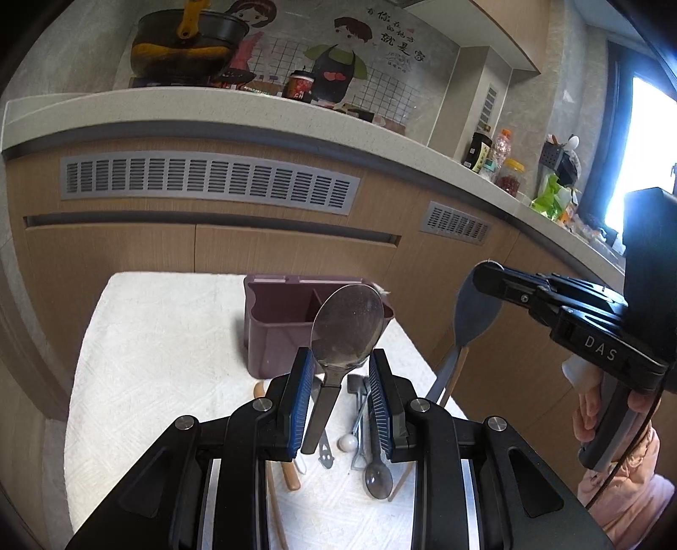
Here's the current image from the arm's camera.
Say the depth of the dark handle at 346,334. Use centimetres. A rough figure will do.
~12cm
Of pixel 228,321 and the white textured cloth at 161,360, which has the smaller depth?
the white textured cloth at 161,360
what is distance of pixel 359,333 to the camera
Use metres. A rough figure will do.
~0.13m
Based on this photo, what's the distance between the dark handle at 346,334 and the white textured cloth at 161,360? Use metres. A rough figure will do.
~0.29m
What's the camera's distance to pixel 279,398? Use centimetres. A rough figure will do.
~9cm
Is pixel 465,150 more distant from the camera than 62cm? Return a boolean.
true
